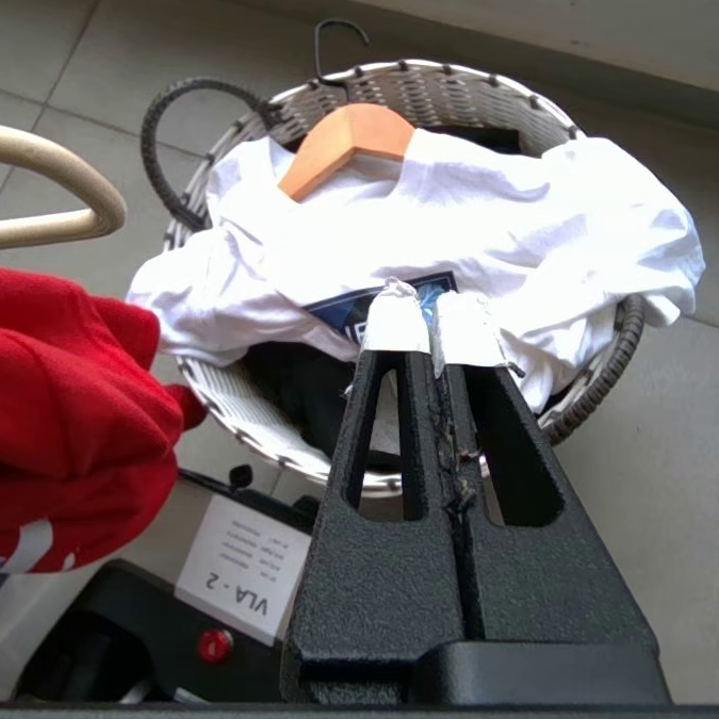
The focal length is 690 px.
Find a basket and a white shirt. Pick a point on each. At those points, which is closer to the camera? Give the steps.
Basket: at (442, 94), depth ≈ 57.9 cm
White shirt: at (556, 232), depth ≈ 48.4 cm
Depths: 48.4 < 57.9
Closer to the camera: white shirt
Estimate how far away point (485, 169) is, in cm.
51.8
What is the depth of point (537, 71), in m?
0.879
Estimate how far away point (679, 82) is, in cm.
78.8
